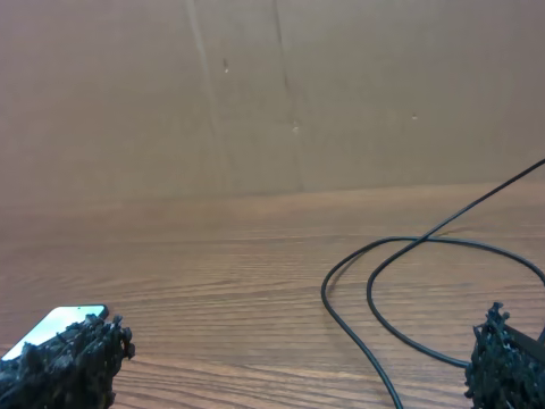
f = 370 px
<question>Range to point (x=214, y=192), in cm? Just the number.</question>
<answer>71.9</answer>
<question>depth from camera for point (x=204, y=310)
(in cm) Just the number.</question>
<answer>41.2</answer>
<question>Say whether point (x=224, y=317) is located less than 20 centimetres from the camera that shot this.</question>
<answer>No</answer>
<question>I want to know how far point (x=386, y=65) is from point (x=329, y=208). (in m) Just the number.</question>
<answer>0.231</answer>
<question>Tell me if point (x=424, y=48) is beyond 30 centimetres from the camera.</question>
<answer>Yes</answer>
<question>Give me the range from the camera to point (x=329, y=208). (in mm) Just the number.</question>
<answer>579</answer>
